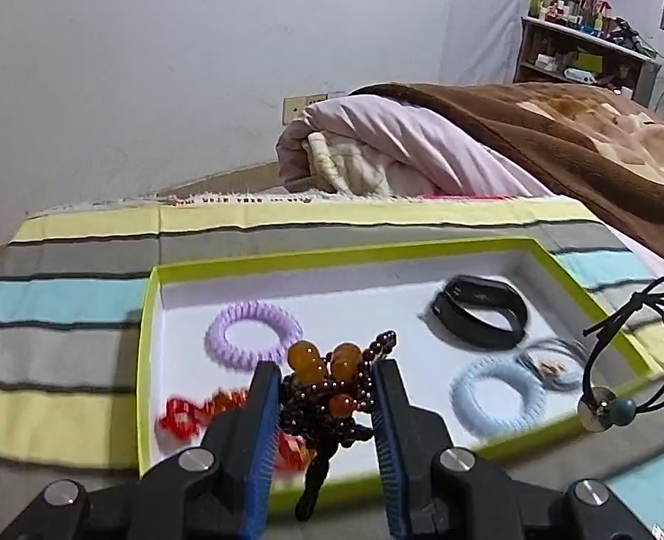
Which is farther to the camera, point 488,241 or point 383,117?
point 383,117

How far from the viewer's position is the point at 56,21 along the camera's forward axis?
2.679ft

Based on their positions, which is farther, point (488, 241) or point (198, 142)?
point (198, 142)

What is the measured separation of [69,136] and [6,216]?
0.28 m

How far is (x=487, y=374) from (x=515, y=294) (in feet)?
0.24

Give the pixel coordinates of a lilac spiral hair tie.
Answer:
(252, 335)

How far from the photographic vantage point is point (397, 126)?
63.1 cm

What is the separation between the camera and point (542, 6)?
1952 mm

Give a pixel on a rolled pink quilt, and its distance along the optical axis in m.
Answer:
(403,149), 0.624 m

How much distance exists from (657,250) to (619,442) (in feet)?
1.43

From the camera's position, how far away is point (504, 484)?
2.80 inches

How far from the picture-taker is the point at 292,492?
163 mm

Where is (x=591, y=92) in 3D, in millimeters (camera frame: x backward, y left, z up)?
(-1227, -864, 578)

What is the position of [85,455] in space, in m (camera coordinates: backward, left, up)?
(-0.186, 0.122, -0.093)

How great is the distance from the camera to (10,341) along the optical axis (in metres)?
0.23

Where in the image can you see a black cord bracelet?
(623, 361)

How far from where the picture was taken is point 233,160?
139.2cm

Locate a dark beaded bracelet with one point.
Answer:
(322, 401)

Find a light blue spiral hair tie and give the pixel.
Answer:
[498, 396]

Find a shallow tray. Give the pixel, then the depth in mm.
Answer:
(146, 382), 200 mm

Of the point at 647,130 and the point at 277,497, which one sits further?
the point at 647,130

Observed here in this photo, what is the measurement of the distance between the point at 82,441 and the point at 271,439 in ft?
0.50

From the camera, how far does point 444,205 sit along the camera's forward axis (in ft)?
1.39
